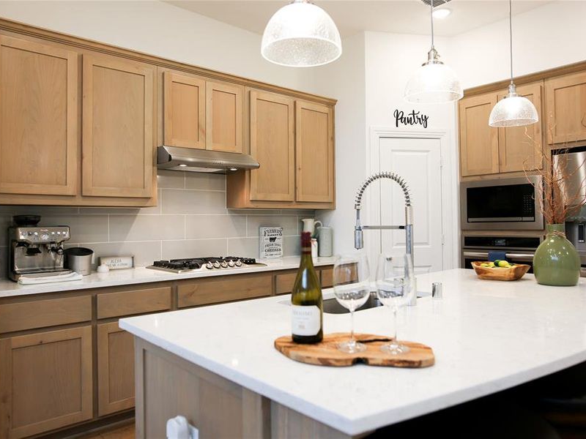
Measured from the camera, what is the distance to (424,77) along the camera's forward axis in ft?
6.92

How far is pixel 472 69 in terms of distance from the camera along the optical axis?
162 inches

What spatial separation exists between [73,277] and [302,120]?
2.32m

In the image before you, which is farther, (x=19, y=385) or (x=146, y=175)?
(x=146, y=175)

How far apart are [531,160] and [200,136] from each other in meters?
2.62

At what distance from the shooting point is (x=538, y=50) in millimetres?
3674

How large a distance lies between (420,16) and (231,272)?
8.75 feet

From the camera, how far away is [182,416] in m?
1.27

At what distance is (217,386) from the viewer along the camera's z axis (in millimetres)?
1154

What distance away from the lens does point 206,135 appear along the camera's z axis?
339cm

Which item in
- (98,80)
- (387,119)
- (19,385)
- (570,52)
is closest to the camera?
(19,385)

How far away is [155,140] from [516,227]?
291 centimetres

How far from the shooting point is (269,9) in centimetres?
375

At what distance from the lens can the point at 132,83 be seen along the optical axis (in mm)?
3039

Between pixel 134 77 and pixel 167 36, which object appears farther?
pixel 167 36

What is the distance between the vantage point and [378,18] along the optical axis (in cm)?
387

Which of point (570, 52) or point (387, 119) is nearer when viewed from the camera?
point (570, 52)

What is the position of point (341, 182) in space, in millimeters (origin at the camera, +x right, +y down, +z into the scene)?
(462, -350, 4273)

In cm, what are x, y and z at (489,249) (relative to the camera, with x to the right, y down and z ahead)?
(171, 26, 389)

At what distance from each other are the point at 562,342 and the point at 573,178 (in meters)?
2.55

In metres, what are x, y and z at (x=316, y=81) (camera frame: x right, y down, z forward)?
(0.23, -1.40, 4.58)

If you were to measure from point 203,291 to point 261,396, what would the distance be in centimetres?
212

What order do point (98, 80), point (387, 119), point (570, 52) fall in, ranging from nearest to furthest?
1. point (98, 80)
2. point (570, 52)
3. point (387, 119)
